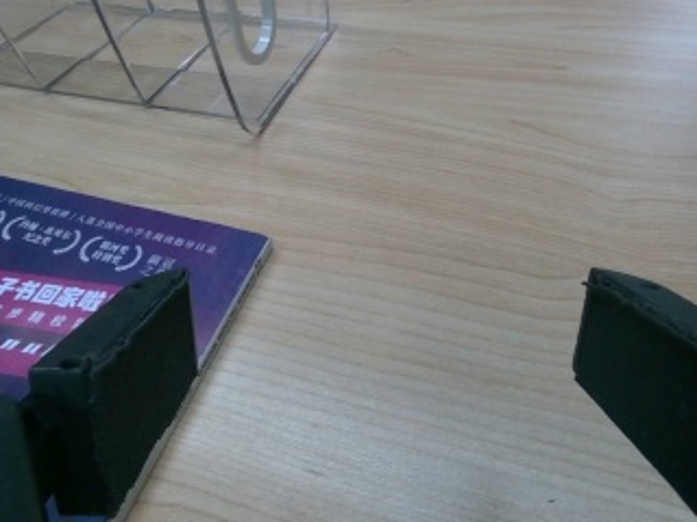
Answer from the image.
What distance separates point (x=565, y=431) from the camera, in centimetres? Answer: 14.8 centimetres
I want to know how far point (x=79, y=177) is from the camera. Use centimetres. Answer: 24.3 centimetres
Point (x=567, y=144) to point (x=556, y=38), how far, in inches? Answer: 4.1 inches
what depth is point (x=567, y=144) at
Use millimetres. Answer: 230 millimetres
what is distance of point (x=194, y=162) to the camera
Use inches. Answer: 9.6 inches
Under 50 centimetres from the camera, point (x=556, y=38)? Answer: Yes
